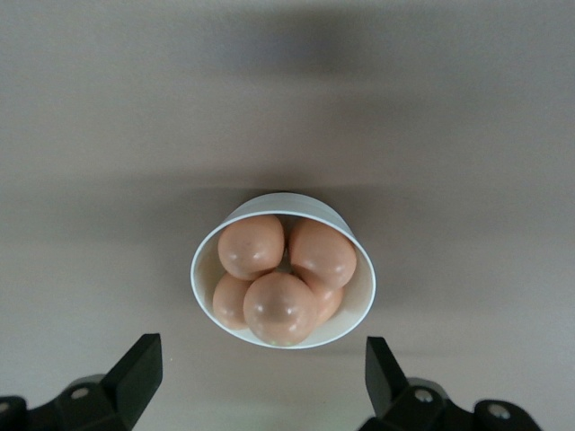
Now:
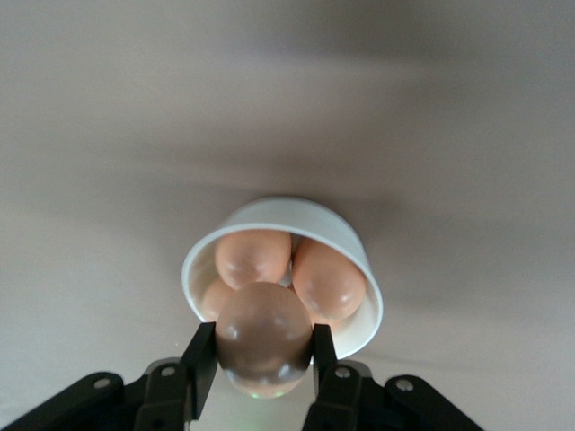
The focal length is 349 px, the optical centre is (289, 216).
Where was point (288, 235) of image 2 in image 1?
[280, 222]
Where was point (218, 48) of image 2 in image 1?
[201, 65]
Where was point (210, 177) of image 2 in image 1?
[204, 183]
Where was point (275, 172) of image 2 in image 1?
[262, 170]
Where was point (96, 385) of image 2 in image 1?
on the gripper
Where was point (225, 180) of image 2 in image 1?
[217, 184]
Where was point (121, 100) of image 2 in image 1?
[117, 122]
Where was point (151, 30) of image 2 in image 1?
[140, 57]
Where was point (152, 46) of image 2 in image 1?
[142, 71]
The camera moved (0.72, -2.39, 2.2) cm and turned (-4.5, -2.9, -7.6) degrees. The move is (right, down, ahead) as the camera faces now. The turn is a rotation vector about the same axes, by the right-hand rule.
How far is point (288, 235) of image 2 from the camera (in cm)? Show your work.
Match in image 1: (280, 222)
Lens distortion: small
With the camera's turn undone = (280, 222) rotated by (4.5, 2.9, 7.6) degrees = (299, 195)
Parallax in y = 195 - 235 = -40 px
Pixels from centre = 195 - 216 = -21 px
Depth = (focal length * move down - pixels from centre * move ahead) / parallax = (349 * (-2.39) - (-21) * 2.2) / (-40) = (-834.11 - (-46.2)) / (-40) = -787.91 / (-40) = 19.7 cm
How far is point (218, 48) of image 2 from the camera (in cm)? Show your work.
Match in image 1: (201, 65)
Lens distortion: small
With the camera's turn undone = (201, 65) rotated by (4.5, 2.9, 7.6) degrees = (240, 23)
Parallax in y = 23 - 48 = -25 px
Pixels from centre = 23 - 216 = -193 px
Depth = (focal length * move down - pixels from centre * move ahead) / parallax = (349 * (-2.39) - (-193) * 2.2) / (-25) = (-834.11 - (-424.6)) / (-25) = -409.51 / (-25) = 16.4 cm
